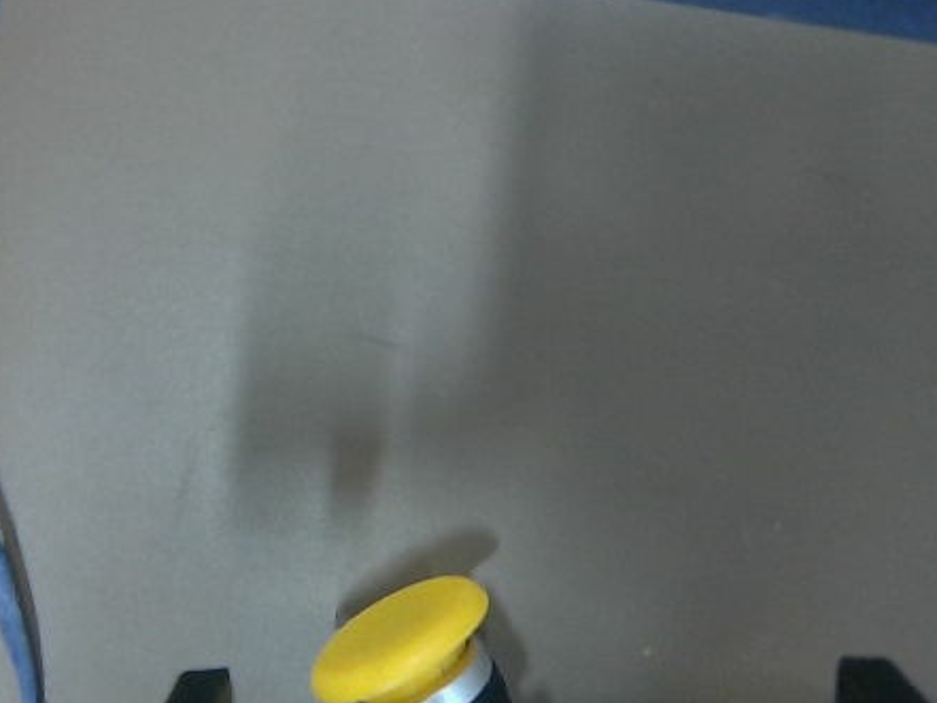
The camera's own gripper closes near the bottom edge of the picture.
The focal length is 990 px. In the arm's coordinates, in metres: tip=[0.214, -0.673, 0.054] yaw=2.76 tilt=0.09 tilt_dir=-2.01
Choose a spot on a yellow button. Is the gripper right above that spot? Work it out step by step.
Yellow button: pixel (404, 646)
Spot straight below the gripper: (507, 587)
Offset right in the image ≈ -0.021 m
Offset up in the image ≈ -0.001 m
Image right, in the arm's axes = (cos(yaw), sin(yaw)) = (cos(2.76), sin(2.76)) = (-0.928, 0.372)
Image up, in the arm's axes = (-sin(yaw), cos(yaw)) = (-0.372, -0.928)
Move = offset right × image right + offset up × image up = -0.021 × (-0.928, 0.372) + (-0.001) × (-0.372, -0.928) = (0.020, -0.007) m
New position = tip + move = (0.214, -0.673) + (0.020, -0.007) = (0.234, -0.680) m
Distance to move = √(0.020² + (-0.007)²) = 0.021 m
Lined up (within 0.02 m)? 0.021 ≥ 0.02, so no
